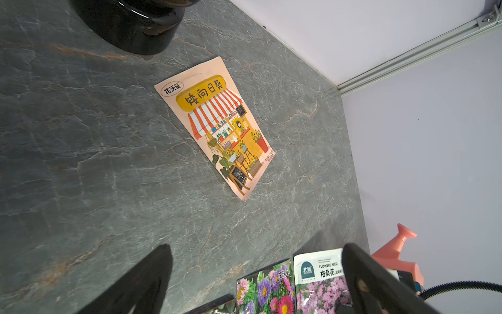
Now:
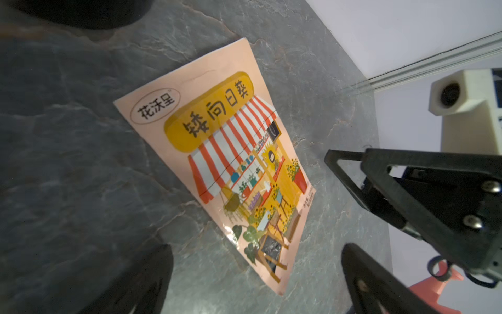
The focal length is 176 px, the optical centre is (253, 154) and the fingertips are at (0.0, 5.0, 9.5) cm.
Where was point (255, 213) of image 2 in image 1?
[227, 151]
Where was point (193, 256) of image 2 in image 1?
[191, 164]
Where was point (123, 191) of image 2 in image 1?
[158, 125]
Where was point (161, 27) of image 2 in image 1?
[173, 53]
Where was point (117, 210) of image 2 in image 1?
[156, 132]
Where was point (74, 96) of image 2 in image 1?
[139, 82]
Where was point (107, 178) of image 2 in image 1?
[152, 117]
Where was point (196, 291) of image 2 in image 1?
[193, 182]
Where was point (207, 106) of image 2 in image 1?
[197, 91]
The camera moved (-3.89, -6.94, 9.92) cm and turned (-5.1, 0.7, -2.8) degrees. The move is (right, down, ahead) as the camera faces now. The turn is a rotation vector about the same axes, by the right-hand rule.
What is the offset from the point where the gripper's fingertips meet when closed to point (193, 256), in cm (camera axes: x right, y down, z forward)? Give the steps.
Same point in image 1: (191, 164)
Lens distortion: small
Corrected for the turn = (191, 164) rotated by (5.1, -0.7, 2.8) degrees = (189, 145)
Disparity in y = 145 - 256 = -111 px
Pixels from centre = 145 - 154 = -9 px
Depth = (focal length * move down - pixels from centre * move ahead) / disparity = (176 * (-6.94) - (-9) * 9.92) / (-111) = (-1221.44 - (-89.28)) / (-111) = -1132.16 / (-111) = 10.2 cm
Right of the camera: about -3.4 cm
Down from the camera: about 5.5 cm
Offset = (right, down, depth) - fingertips = (-3.4, 5.5, 10.2) - (0.0, 5.0, 9.5) = (-3.4, 0.5, 0.7) cm
Between the fingers? maybe
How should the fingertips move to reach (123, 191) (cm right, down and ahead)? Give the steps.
Same point in image 1: (158, 125)
Lens distortion: small, but non-square pixels can throw off triangulation
Depth: about 8.7 cm
Right of the camera = (x - centre x) * depth / focal length = (123 - 253) * 8.7 / 176 = -6.4 cm
Down from the camera = (y - centre y) * depth / focal length = (191 - 154) * 8.7 / 176 = 1.8 cm
Offset = (right, down, depth) - fingertips = (-6.4, 1.8, 8.7) - (0.0, 5.0, 9.5) = (-6.4, -3.2, -0.8) cm
Between the fingers? no
